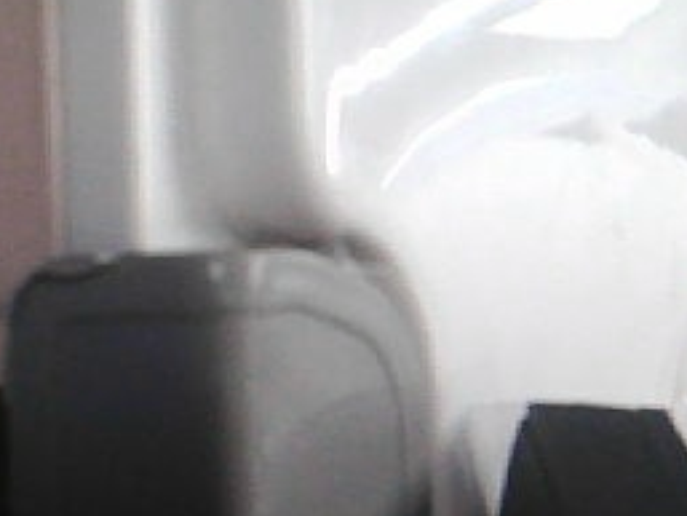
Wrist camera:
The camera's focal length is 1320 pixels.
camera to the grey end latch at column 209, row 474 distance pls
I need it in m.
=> ~0.095 metres
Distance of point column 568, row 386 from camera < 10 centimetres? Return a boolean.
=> false
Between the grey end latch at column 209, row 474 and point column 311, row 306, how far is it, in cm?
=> ~1.6 centimetres
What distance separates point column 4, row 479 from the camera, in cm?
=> ~9.7 centimetres
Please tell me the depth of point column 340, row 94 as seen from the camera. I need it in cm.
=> ~11.2 centimetres
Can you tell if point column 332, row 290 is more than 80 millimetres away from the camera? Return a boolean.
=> true
